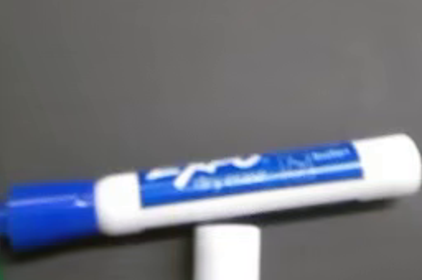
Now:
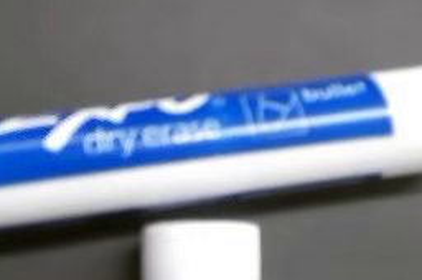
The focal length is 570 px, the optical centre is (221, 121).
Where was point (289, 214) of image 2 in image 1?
[307, 221]
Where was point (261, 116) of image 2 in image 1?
[289, 167]
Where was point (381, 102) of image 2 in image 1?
[357, 159]
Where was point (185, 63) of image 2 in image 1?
[245, 131]
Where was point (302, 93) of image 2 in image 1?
[312, 154]
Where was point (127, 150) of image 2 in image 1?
[217, 187]
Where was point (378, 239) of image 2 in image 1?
[360, 237]
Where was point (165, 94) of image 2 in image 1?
[233, 151]
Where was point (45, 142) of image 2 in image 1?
[175, 183]
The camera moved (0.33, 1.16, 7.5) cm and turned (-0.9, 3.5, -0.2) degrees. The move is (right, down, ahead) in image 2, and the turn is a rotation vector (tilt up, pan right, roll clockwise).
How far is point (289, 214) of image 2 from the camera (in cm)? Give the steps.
In image 1: (307, 221)
Lens distortion: small
Corrected for the turn = (307, 221) rotated by (0.9, -3.5, 0.2) degrees = (271, 211)
Parallax in x = 271 - 289 = -18 px
Pixels from centre = 271 - 221 = 50 px
Depth = (focal length * move right - pixels from centre * move ahead) / parallax = (570 * 0.33 - 50 * 7.5) / (-18) = (188.1 - 375) / (-18) = -186.9 / (-18) = 10.4 cm
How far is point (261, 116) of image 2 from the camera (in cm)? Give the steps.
In image 1: (289, 167)
Lens distortion: small
Corrected for the turn = (289, 167) rotated by (0.9, -3.5, 0.2) degrees = (254, 158)
Parallax in y = 158 - 116 = 42 px
Pixels from centre = 158 - 121 = 37 px
Depth = (focal length * move down - pixels from centre * move ahead) / parallax = (570 * 1.16 - 37 * 7.5) / 42 = (661.2 - 277.5) / 42 = 383.7 / 42 = 9.1 cm
